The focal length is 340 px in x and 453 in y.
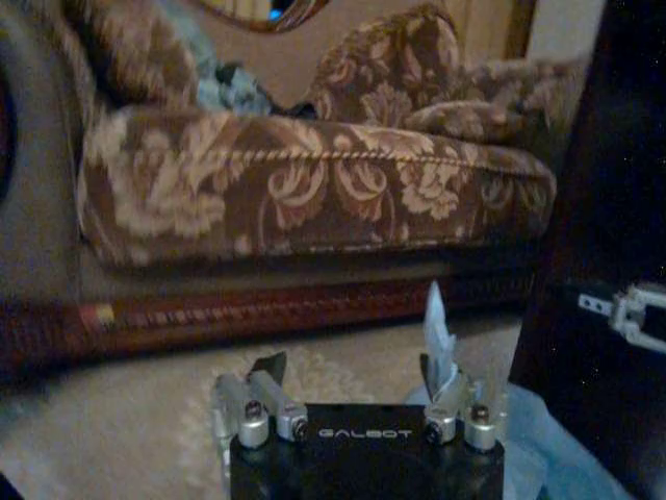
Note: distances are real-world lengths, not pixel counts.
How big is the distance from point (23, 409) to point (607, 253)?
45.27 inches

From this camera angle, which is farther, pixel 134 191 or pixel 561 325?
pixel 561 325

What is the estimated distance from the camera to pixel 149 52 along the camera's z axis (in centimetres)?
68.5

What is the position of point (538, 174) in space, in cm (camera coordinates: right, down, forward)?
(63.2, -18.9, 106.2)

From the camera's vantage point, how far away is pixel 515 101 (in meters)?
1.275

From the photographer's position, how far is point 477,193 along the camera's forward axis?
3.100 ft

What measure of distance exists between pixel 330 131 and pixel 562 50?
7.480 ft

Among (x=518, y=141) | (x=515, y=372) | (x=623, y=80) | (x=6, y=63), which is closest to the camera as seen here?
(x=6, y=63)

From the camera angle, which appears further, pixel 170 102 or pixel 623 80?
pixel 170 102

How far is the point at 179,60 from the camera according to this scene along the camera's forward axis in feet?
2.503

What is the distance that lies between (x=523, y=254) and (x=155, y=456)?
1.135m

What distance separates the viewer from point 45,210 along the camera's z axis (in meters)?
0.611

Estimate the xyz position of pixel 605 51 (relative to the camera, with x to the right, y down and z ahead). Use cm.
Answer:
(48.7, -27.7, 61.4)

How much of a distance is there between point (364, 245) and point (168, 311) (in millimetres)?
461

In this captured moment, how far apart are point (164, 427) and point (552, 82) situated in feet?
4.633

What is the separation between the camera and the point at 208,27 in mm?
1396

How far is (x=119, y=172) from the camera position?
0.590 m

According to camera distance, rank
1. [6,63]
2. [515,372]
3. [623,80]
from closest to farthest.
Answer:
[6,63], [623,80], [515,372]

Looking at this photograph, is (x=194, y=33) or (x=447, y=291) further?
(x=194, y=33)

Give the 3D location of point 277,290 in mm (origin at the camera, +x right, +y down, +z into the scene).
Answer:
(-154, 67, 855)

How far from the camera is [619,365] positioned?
0.591 metres

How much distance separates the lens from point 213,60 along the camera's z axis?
49.47 inches

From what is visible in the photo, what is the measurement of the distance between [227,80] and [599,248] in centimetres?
112.9
